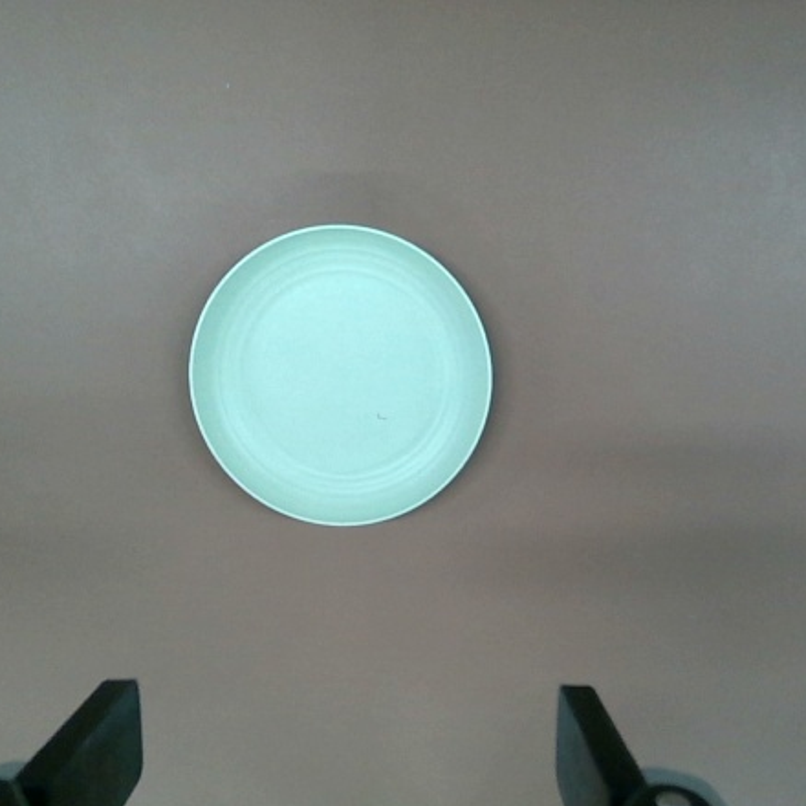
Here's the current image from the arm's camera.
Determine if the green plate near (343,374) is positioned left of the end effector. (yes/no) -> yes
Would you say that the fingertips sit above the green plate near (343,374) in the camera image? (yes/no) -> no
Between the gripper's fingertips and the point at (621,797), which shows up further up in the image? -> the gripper's fingertips
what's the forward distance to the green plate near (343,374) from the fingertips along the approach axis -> 0.395m
